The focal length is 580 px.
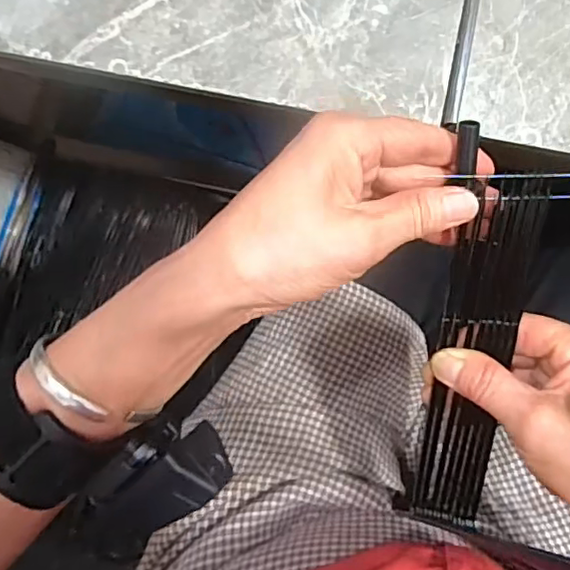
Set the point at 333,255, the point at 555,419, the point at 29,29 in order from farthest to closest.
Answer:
1. the point at 29,29
2. the point at 555,419
3. the point at 333,255

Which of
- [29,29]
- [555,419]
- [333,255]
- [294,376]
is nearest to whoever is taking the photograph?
[333,255]

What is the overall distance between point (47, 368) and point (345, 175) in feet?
0.467

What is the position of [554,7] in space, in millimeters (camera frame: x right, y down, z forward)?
(158, -164, 301)

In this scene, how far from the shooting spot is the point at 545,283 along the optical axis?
51.4 centimetres

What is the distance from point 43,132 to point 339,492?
83.1cm

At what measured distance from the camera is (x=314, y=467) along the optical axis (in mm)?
455

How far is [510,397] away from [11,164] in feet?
3.156

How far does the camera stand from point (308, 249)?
23.2cm

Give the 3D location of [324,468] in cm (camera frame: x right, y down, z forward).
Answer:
(3.4, 13.3, 45.5)

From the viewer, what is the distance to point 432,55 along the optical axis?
315mm

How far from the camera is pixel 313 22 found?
0.330 metres

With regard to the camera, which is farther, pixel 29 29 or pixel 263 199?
pixel 29 29

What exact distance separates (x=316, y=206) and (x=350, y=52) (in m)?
0.144

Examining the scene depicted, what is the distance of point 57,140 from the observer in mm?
1048

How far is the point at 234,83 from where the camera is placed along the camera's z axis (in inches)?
13.32

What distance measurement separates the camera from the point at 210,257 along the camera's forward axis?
23.8 cm

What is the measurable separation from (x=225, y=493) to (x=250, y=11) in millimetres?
333

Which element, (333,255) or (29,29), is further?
(29,29)

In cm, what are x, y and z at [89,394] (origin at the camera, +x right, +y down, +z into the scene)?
(-7.4, 4.1, 26.1)

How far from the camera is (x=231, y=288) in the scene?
23.7cm

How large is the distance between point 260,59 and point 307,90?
33mm

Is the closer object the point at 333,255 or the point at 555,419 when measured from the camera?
the point at 333,255
